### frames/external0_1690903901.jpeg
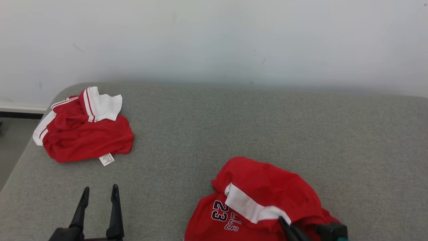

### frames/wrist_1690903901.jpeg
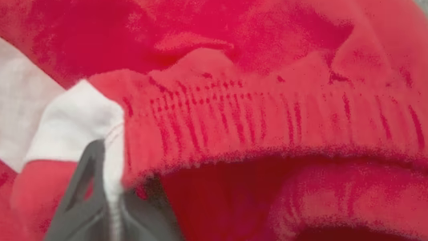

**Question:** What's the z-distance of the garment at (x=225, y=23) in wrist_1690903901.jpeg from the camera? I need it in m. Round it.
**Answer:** 0.17 m

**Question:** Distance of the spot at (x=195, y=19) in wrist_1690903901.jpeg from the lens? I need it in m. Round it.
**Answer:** 0.17 m

